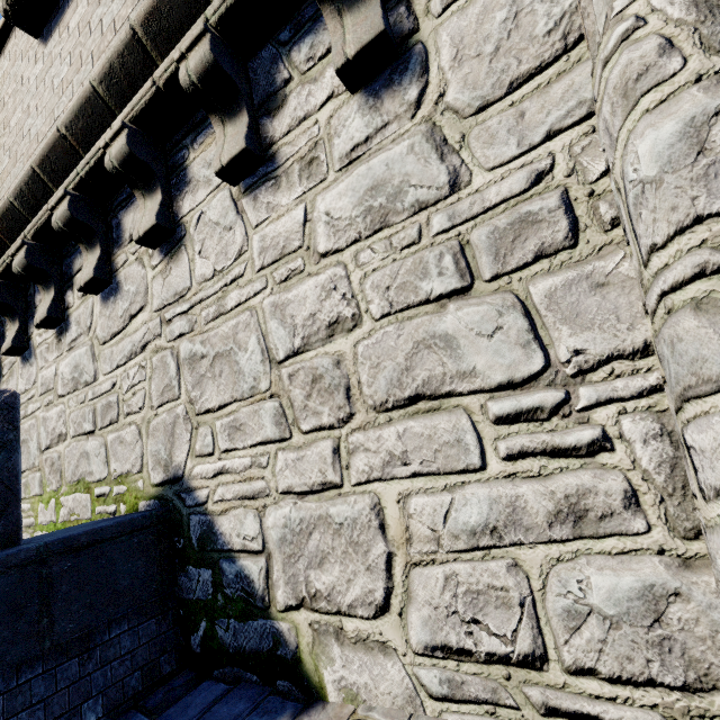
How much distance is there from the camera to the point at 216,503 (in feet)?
7.78

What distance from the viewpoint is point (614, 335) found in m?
1.32

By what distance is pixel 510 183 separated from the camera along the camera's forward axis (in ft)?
5.08

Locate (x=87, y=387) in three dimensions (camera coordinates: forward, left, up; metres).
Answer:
(3.44, 2.60, -0.26)

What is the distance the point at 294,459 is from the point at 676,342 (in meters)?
1.76

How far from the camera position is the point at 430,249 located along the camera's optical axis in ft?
5.63

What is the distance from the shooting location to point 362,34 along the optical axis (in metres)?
1.81

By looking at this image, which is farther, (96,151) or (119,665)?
(96,151)

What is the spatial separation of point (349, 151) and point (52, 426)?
4.09 metres

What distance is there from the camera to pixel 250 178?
2.43 m

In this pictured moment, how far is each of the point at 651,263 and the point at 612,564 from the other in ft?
3.40

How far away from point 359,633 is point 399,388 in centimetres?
122

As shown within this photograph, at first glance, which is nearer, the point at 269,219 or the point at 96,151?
the point at 269,219

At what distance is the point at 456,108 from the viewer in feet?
5.57

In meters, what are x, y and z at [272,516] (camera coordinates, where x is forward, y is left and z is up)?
(2.11, 0.51, -0.92)

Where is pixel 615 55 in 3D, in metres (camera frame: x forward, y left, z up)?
(1.21, -0.86, 1.02)

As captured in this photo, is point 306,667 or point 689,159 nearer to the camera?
point 689,159

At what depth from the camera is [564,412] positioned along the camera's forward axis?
1383mm

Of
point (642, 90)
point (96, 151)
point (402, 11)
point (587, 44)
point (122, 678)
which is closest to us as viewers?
point (642, 90)

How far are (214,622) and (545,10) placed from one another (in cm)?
368

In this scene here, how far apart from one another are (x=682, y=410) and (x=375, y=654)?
1665 mm

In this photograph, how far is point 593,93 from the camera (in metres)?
1.40

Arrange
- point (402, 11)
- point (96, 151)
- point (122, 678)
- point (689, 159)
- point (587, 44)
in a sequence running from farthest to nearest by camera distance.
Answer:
point (96, 151) > point (122, 678) > point (402, 11) > point (587, 44) > point (689, 159)
